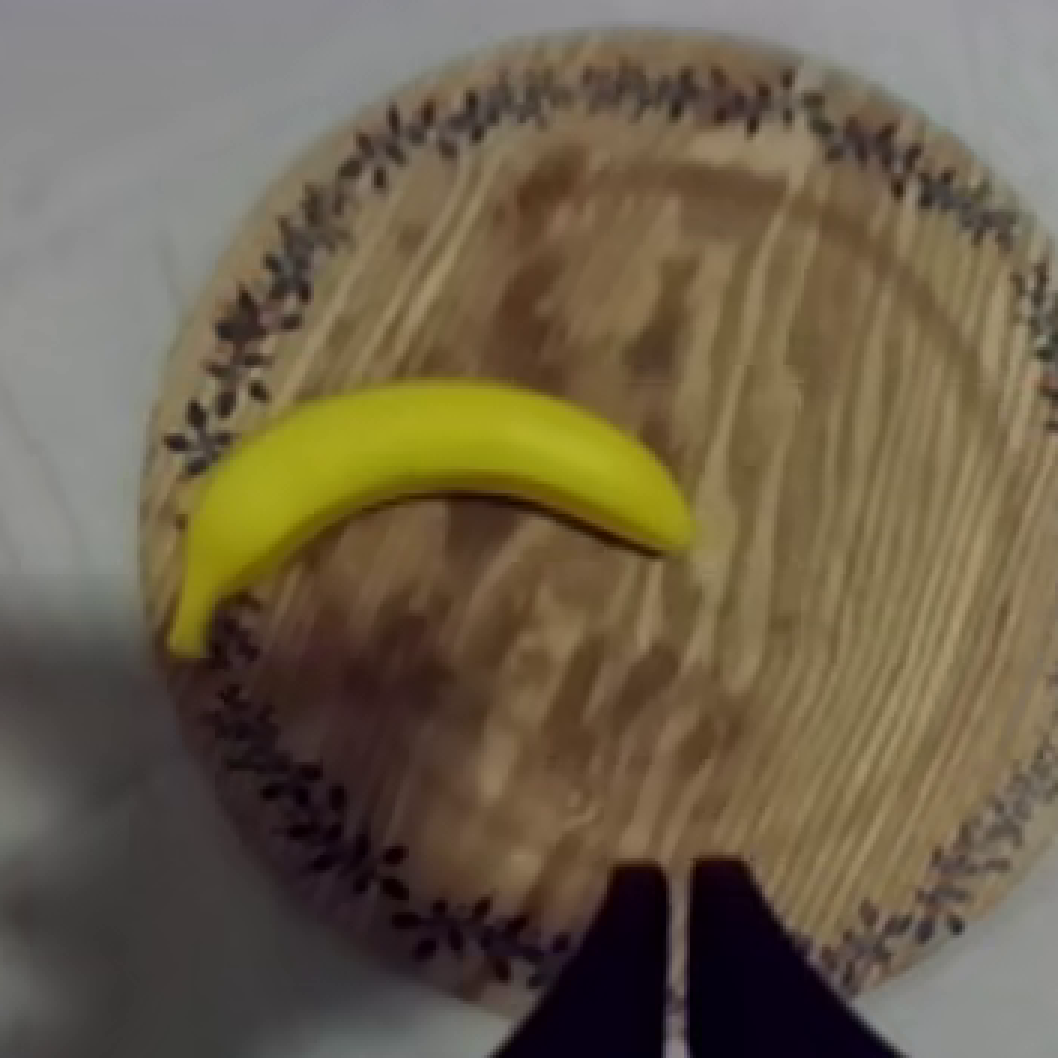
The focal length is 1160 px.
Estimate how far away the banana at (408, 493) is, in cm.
31.5
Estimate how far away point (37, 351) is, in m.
0.32
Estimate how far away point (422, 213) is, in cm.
32.1
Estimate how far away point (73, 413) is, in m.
0.32
